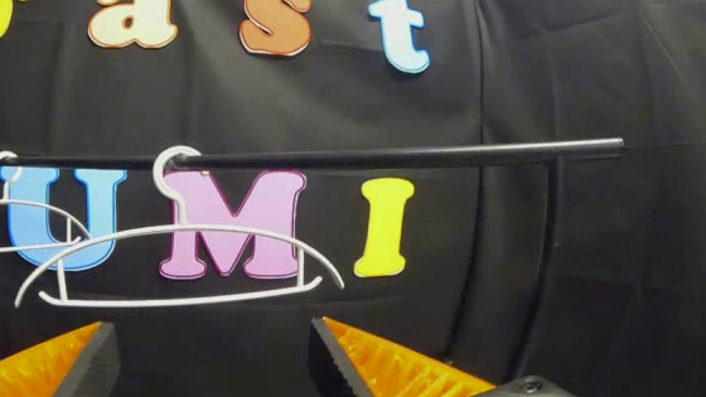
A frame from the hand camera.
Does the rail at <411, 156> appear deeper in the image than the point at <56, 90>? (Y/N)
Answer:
N.
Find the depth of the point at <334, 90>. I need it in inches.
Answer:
The camera is 43.8 inches from the point at <334, 90>.
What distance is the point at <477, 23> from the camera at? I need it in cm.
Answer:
I'd say 144.7 centimetres.
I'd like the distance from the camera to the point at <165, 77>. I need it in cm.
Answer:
That's 89.0 centimetres.
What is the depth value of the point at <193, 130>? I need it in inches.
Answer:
The camera is 36.1 inches from the point at <193, 130>.
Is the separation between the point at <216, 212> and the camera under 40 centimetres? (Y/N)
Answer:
N.
